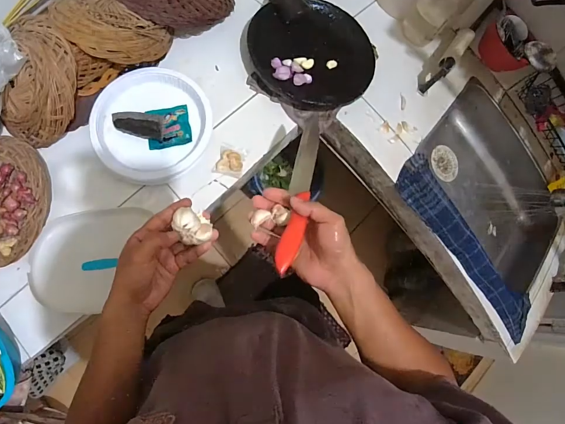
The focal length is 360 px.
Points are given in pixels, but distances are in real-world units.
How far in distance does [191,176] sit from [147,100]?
0.516ft

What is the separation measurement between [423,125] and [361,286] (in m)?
0.441

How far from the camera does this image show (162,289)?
16.20 inches

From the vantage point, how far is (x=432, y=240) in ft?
2.305

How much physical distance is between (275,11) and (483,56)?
50.4 centimetres

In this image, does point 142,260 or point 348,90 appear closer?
point 142,260

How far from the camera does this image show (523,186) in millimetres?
868

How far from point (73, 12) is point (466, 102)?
92.1 centimetres

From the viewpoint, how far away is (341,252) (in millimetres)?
422

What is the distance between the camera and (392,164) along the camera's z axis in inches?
26.38

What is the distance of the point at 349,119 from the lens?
67.0 centimetres

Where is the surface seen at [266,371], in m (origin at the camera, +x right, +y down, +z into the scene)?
(-0.008, 0.144, 0.303)

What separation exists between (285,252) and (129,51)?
40.1cm

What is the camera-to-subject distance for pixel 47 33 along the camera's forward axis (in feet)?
1.369

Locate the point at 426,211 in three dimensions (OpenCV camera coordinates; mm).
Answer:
(290, 4, 676)

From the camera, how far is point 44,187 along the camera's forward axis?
49.8 centimetres

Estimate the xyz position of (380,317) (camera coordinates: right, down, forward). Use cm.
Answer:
(12.2, 12.5, 40.7)

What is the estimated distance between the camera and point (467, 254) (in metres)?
0.684

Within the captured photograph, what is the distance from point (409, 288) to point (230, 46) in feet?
3.276
